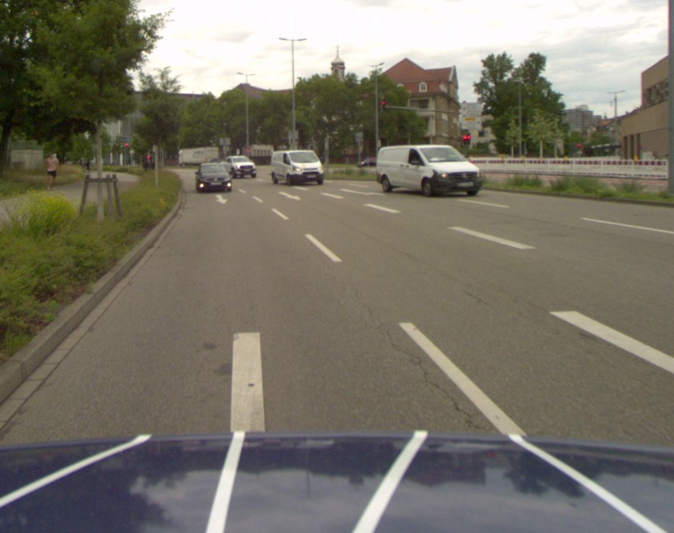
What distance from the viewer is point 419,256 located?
30.4ft

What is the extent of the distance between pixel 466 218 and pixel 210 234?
6.45 metres

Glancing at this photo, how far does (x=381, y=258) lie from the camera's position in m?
9.13

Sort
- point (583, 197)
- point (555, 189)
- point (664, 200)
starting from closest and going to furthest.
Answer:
1. point (664, 200)
2. point (583, 197)
3. point (555, 189)

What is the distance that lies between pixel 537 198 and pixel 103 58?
14.9 m

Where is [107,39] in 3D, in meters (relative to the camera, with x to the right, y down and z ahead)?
(-4.27, -4.13, 8.86)

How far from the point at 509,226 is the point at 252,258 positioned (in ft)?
20.5

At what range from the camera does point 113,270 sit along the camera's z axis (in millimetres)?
7170

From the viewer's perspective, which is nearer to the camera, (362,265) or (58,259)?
(58,259)

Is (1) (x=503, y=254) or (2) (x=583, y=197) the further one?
(2) (x=583, y=197)

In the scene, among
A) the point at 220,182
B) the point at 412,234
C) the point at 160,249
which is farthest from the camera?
the point at 220,182

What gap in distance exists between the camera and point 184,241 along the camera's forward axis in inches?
432

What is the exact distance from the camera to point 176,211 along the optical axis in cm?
1640

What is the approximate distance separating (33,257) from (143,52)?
449 centimetres

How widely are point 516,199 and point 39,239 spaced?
15.6 metres

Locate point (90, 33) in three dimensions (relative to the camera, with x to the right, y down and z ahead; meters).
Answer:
(-4.66, -4.30, 8.94)

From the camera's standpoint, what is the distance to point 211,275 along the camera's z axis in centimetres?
769

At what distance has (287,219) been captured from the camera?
1457 centimetres

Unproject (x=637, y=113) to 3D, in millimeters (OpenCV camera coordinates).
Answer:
(23993, -12845, 47609)

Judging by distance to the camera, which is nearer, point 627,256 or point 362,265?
point 362,265

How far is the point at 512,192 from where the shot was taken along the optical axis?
20920 mm

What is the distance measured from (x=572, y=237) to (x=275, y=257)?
565 cm

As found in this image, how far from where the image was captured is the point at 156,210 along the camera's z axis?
13535 millimetres
